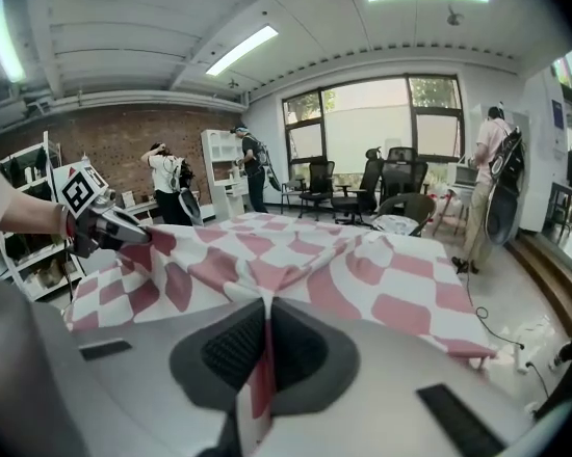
Of the two, pixel (x=338, y=126) and pixel (x=284, y=133), the one nearest the camera is pixel (x=338, y=126).
The segment joining pixel (x=338, y=126) and pixel (x=317, y=163) has a length of 1.01 m.
Pixel (x=360, y=92) has a depth from the camera of 2.33 m.
The real-world distance between pixel (x=382, y=95) and pixel (x=267, y=77) is approximately 2.37 m.
The photo places pixel (x=354, y=139) at a depth of 2.79 m.
The distance separating pixel (x=354, y=139) and pixel (x=284, y=133) is roughly 1.65 m.
The distance from the camera to pixel (x=267, y=77) is 2.52 m.
From where the picture was taken, pixel (x=317, y=163) is about 2.86 m away.
